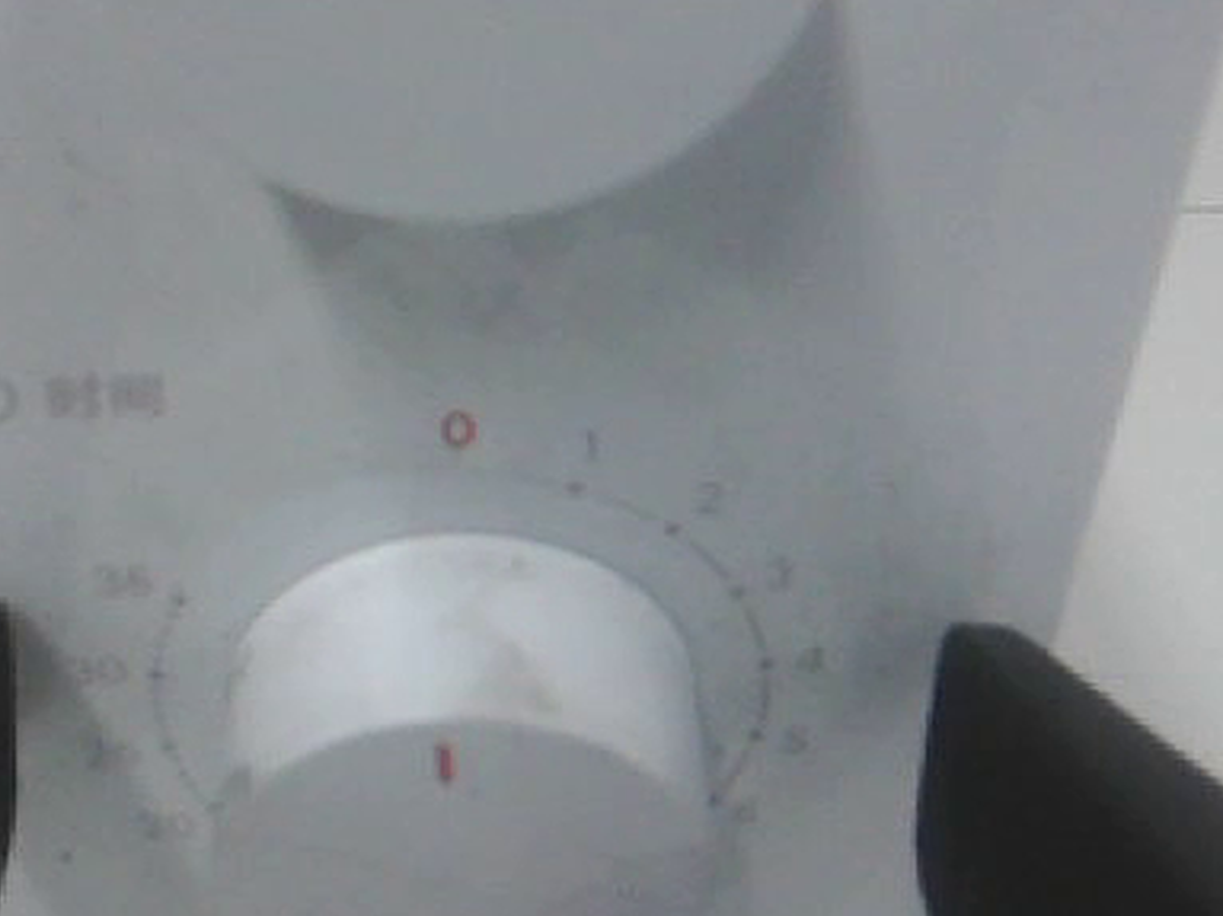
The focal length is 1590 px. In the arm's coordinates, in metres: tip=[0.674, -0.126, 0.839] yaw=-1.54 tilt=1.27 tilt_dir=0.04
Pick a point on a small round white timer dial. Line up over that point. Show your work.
Small round white timer dial: at (448, 767)
Where the gripper would land: (487, 724)
Gap right in the image: about -0.002 m
Gap up in the image: about -0.010 m
Image right, in the arm's axes = (cos(yaw), sin(yaw)) = (cos(-1.54), sin(-1.54)) = (0.031, -1.000)
Image up, in the arm's axes = (-sin(yaw), cos(yaw)) = (1.000, 0.031)
Move = gap right * image right + gap up * image up = -0.002 * (0.031, -1.000) + (-0.010) * (1.000, 0.031) = (-0.010, 0.002) m
New position = tip + move = (0.674, -0.126) + (-0.010, 0.002) = (0.664, -0.124) m
Length of the move = sqrt((-0.010)^2 + 0.002^2) = 0.010 m
Lined up to begin with (within 0.02 m)? 0.010 < 0.02, so yes
